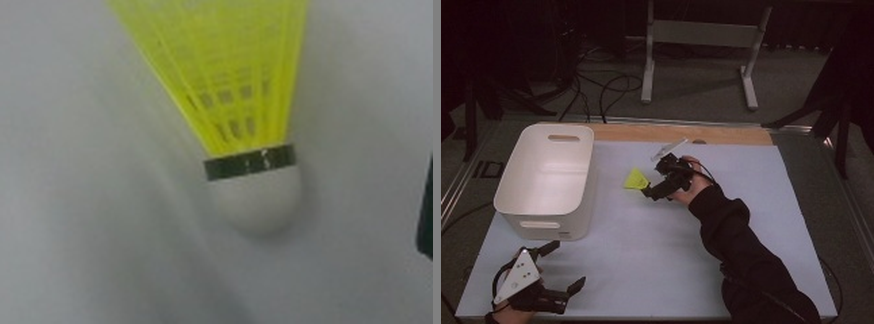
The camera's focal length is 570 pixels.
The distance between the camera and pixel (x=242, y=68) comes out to 15 centimetres.
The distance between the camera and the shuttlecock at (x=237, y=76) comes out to 15 centimetres.
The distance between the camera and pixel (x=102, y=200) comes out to 17 centimetres.
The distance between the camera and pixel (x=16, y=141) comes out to 18 centimetres.
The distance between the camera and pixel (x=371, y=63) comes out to 20 centimetres.
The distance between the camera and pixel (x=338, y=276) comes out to 17 centimetres.
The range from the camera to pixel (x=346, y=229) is 18 centimetres.
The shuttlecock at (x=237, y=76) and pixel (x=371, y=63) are 7 centimetres apart.
